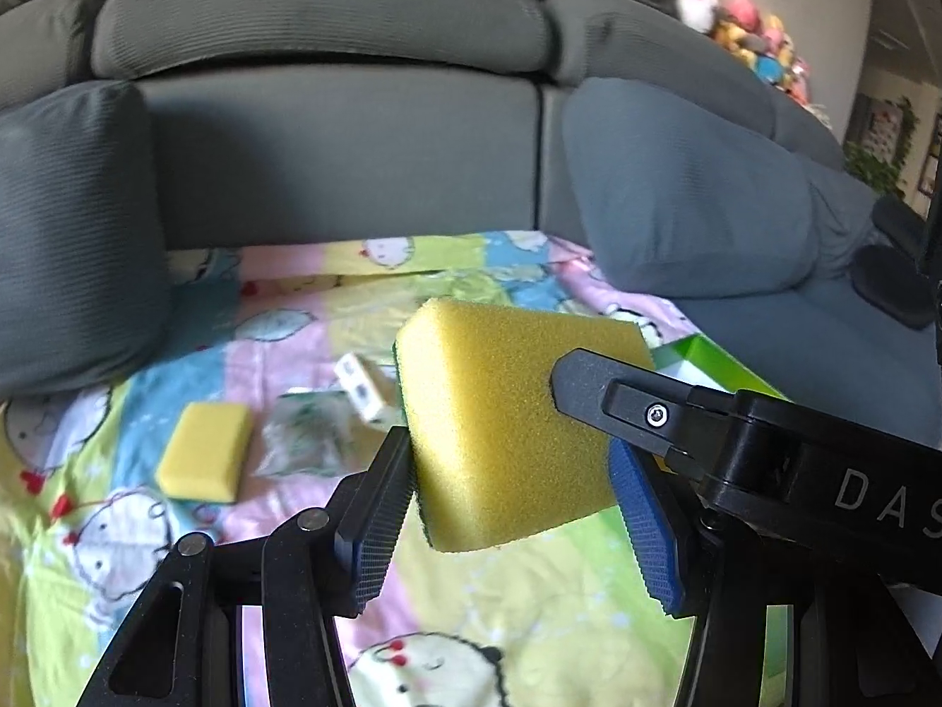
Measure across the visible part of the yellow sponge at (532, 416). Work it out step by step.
True span ≈ 6.4 cm
Edge pixels: (515, 308), (550, 527)
Apparent span = √((550 - 515)² + (527 - 308)²) = 222 px
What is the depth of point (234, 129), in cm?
48.0
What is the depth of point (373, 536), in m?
0.077
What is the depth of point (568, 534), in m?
0.303
